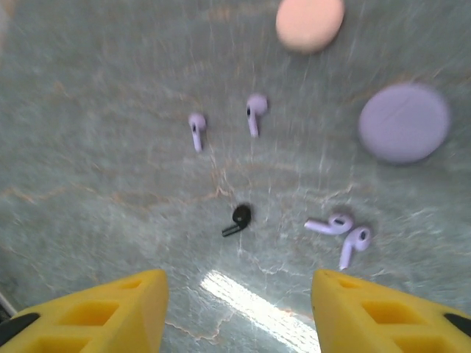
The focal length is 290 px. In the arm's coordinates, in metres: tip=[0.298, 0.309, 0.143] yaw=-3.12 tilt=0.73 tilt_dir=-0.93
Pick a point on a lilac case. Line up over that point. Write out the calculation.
Lilac case: at (405, 121)
Going straight down, the gripper lands at: (320, 241)
Error right in the image ≈ 0.058 m
Error up in the image ≈ 0.075 m
Image right, in the arm's axes = (cos(yaw), sin(yaw)) = (cos(-3.12), sin(-3.12)) = (-1.000, -0.022)
Image up, in the arm's axes = (-sin(yaw), cos(yaw)) = (0.022, -1.000)
Move = error right · image right + error up · image up = 0.058 · (-1.000, -0.022) + 0.075 · (0.022, -1.000) = (-0.056, -0.076) m
New position = tip + move = (0.298, 0.309) + (-0.056, -0.076) = (0.242, 0.233) m
Distance to move = √((-0.056)² + (-0.076)²) = 0.094 m
Lined up before the move (within 0.02 m)? 0.094 ≥ 0.02, so no
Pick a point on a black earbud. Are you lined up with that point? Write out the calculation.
Black earbud: at (238, 218)
Going straight down, the gripper lands at: (320, 241)
Error right in the image ≈ -0.061 m
Error up in the image ≈ 0.016 m
Image right, in the arm's axes = (cos(yaw), sin(yaw)) = (cos(-3.12), sin(-3.12)) = (-1.000, -0.022)
Image up, in the arm's axes = (-sin(yaw), cos(yaw)) = (0.022, -1.000)
Move = error right · image right + error up · image up = -0.061 · (-1.000, -0.022) + 0.016 · (0.022, -1.000) = (0.061, -0.015) m
New position = tip + move = (0.298, 0.309) + (0.061, -0.015) = (0.359, 0.294) m
Distance to move = √(0.061² + (-0.015)²) = 0.063 m
Lined up (within 0.02 m)? 0.063 ≥ 0.02, so no
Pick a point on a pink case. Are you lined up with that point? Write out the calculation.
Pink case: at (310, 22)
Going straight down, the gripper lands at: (320, 241)
Error right in the image ≈ 0.003 m
Error up in the image ≈ 0.156 m
Image right, in the arm's axes = (cos(yaw), sin(yaw)) = (cos(-3.12), sin(-3.12)) = (-1.000, -0.022)
Image up, in the arm's axes = (-sin(yaw), cos(yaw)) = (0.022, -1.000)
Move = error right · image right + error up · image up = 0.003 · (-1.000, -0.022) + 0.156 · (0.022, -1.000) = (0.000, -0.156) m
New position = tip + move = (0.298, 0.309) + (0.000, -0.156) = (0.298, 0.153) m
Distance to move = √(0.000² + (-0.156)²) = 0.156 m
Lined up (within 0.02 m)? 0.156 ≥ 0.02, so no
